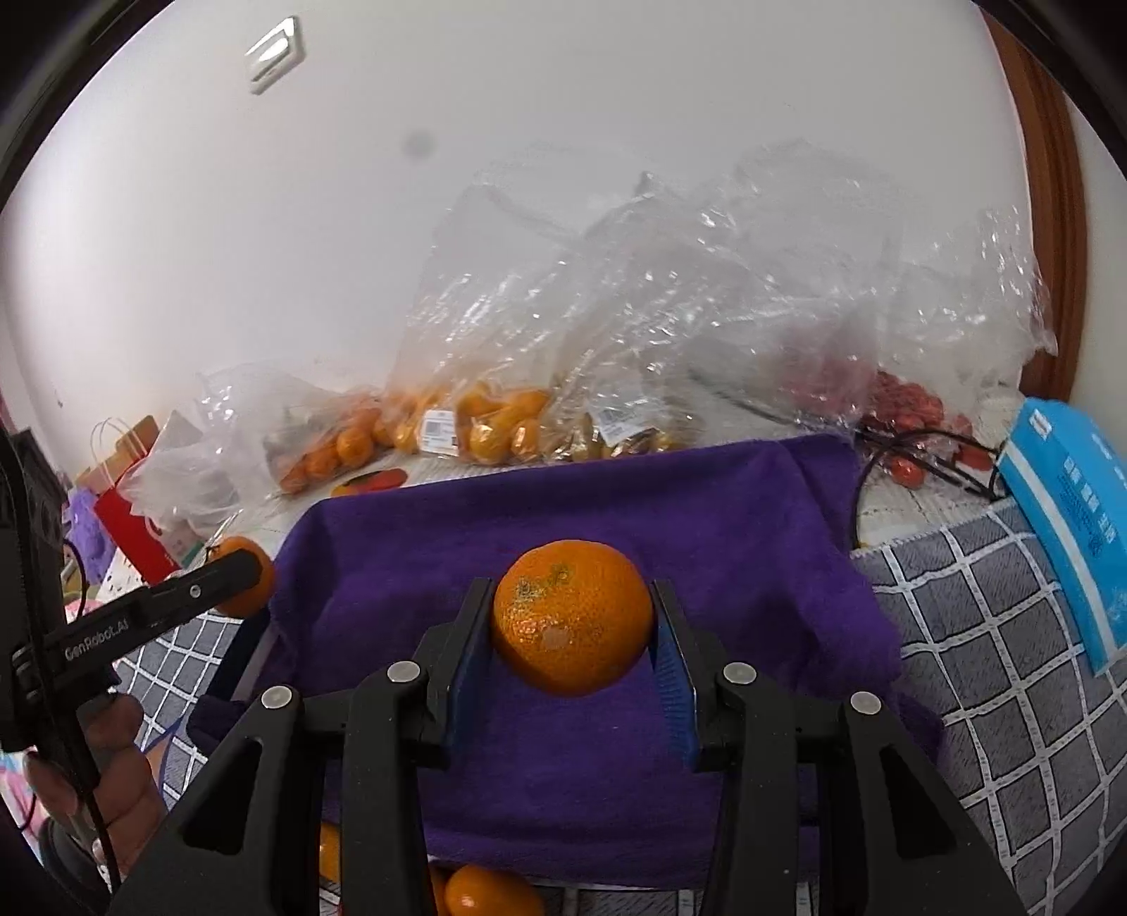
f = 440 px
What's the actual width across the yellow fruit at column 573, row 611?
Options: 2.4 inches | 1.5 inches | 3.8 inches
1.5 inches
what is distance of the red fruit at column 906, row 472 to the camera
Options: 2.0 inches | 5.2 inches | 8.5 inches | 3.2 inches
8.5 inches
